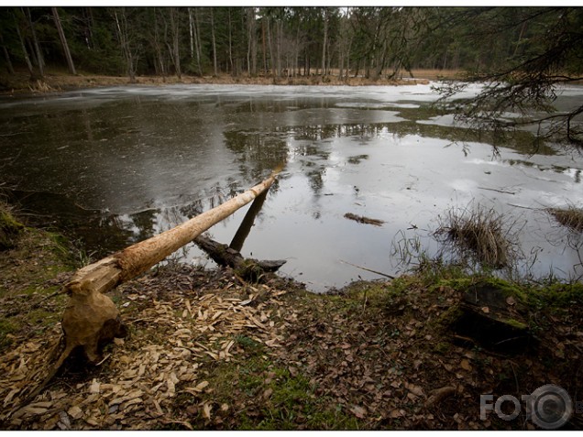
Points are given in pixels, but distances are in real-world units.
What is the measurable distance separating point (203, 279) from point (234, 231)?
1862mm

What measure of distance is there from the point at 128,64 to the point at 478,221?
4987 cm

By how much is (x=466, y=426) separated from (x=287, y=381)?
1500 mm

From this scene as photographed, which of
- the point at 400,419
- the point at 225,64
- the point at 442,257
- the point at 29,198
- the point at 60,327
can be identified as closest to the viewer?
the point at 400,419

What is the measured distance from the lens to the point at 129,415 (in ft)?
8.30

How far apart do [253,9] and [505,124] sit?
168 feet

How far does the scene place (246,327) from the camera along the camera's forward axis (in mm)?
3696

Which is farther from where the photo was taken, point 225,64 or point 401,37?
point 225,64

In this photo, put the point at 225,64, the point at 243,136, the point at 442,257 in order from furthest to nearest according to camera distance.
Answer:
1. the point at 225,64
2. the point at 243,136
3. the point at 442,257

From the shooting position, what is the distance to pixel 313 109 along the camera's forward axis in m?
20.6

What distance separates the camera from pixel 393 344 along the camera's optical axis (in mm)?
3288

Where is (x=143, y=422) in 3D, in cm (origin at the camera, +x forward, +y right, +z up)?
(250, -117, -162)

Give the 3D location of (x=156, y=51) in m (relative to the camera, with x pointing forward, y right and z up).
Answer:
(47.63, -20.38, 25.18)

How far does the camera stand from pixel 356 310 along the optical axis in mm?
3942

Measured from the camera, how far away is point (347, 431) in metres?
2.42

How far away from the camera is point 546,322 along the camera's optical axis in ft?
9.88

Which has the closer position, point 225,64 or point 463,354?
point 463,354

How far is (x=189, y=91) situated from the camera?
110ft

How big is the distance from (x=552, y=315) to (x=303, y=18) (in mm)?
4807

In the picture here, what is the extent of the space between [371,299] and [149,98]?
1074 inches

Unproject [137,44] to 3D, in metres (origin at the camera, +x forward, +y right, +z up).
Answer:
(44.82, -21.88, 24.70)

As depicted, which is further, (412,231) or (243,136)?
(243,136)

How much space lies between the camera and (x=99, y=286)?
315 cm
